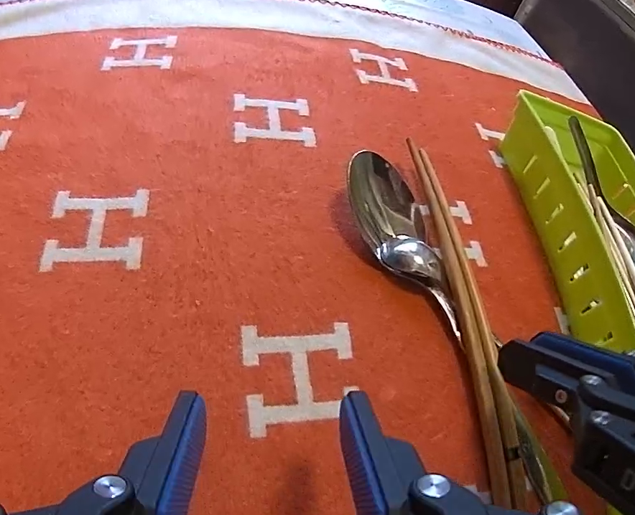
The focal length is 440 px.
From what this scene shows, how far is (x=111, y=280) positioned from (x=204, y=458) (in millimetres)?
82

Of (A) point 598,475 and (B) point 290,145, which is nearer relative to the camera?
(A) point 598,475

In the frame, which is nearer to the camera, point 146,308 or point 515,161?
point 146,308

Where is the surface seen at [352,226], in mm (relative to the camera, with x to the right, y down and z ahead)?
(17, -15, 216)

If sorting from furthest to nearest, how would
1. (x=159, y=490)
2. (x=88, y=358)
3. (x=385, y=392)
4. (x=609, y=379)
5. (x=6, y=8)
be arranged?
(x=6, y=8), (x=385, y=392), (x=88, y=358), (x=609, y=379), (x=159, y=490)

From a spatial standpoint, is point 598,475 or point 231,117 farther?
point 231,117

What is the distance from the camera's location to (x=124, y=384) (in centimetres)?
14.8

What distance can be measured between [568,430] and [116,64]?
337 millimetres

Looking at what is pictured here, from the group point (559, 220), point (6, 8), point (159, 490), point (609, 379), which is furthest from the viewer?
point (6, 8)

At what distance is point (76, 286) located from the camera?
6.40 inches

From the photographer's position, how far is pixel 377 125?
10.51 inches

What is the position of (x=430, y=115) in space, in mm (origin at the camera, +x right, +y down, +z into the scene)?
(80, -99, 291)

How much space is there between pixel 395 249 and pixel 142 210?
11.7cm

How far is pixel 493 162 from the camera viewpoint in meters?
0.282

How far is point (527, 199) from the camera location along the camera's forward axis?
265 millimetres

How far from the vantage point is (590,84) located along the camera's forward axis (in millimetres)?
719

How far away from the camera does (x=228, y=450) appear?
0.146 m

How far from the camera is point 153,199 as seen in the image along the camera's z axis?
195 mm

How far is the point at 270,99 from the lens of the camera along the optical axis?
10.04 inches

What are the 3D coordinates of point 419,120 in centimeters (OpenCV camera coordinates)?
(6.9, -9.3, 28.4)

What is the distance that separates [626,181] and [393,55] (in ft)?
0.696

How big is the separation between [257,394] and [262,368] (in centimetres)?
1.1

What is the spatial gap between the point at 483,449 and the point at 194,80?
0.255m
